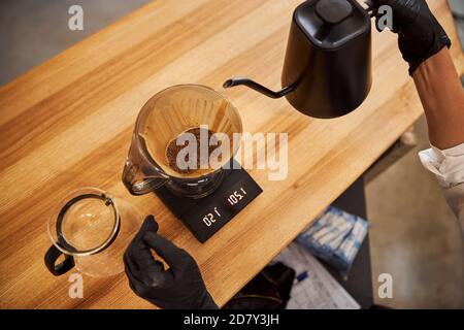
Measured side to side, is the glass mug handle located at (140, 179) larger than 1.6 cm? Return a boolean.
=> True
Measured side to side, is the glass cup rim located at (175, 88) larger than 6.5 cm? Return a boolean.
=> True
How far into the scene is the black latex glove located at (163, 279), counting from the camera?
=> Approximately 77.8 cm
